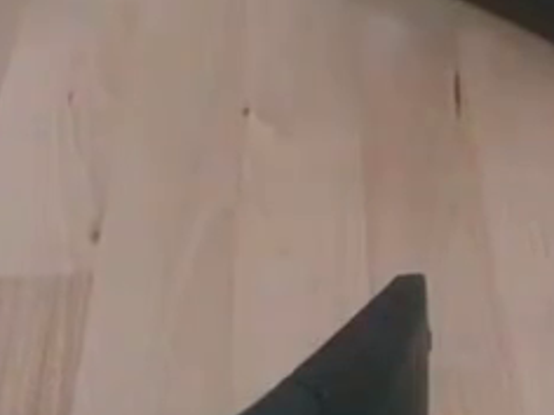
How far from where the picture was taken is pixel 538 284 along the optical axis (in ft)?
0.874

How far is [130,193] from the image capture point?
0.303 m

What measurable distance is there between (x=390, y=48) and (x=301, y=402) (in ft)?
0.948

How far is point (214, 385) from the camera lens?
0.257 meters

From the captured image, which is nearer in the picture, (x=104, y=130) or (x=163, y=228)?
(x=163, y=228)

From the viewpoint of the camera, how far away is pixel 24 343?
27.3 centimetres

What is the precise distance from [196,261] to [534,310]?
12.2cm

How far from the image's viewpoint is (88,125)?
0.324 meters

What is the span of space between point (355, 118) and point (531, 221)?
0.085 meters

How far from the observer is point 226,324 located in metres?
0.269

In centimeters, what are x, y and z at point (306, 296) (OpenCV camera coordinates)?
(1.2, 3.1, 27.2)

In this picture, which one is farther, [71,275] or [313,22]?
[313,22]

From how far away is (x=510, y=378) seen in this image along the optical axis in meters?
0.248

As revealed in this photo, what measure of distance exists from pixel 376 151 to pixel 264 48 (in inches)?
2.95

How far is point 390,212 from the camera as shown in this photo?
289 millimetres

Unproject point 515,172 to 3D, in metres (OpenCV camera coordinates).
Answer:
(0.096, -0.014, 0.295)

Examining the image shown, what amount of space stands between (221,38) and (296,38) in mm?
33

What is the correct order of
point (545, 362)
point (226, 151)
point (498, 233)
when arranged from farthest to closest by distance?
point (226, 151), point (498, 233), point (545, 362)

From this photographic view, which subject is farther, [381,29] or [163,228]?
[381,29]

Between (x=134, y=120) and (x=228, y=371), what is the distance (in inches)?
4.59

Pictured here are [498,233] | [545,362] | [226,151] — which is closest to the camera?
[545,362]

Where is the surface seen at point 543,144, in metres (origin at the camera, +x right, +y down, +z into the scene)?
(0.111, -0.026, 0.302)

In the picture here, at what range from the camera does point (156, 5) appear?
362mm
